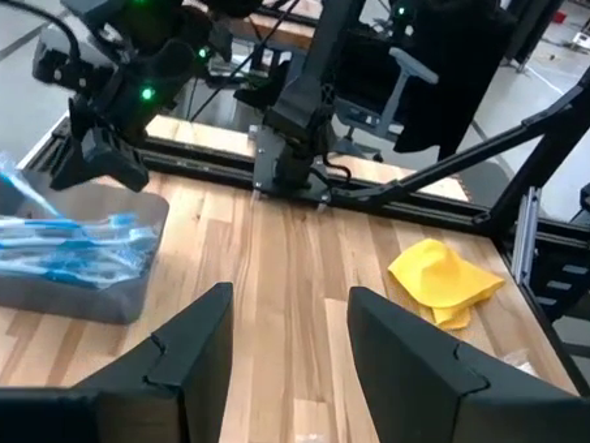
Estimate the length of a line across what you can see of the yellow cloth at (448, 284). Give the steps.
Actual span ≈ 11.2 cm
Edges: (408, 249), (472, 305)
Span in pixels = √((472 − 408)² + (305 − 249)²) = 85 px
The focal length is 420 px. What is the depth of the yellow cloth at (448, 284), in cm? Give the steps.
Depth = focal length × actual span / span in pixels = 420 × 11.2 / 85 = 55.3 cm
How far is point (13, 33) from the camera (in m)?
3.148
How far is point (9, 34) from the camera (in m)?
3.116
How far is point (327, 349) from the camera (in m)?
0.483
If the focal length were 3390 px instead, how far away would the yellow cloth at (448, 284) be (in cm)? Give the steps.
Depth = focal length × actual span / span in pixels = 3390 × 11.2 / 85 = 446.7 cm
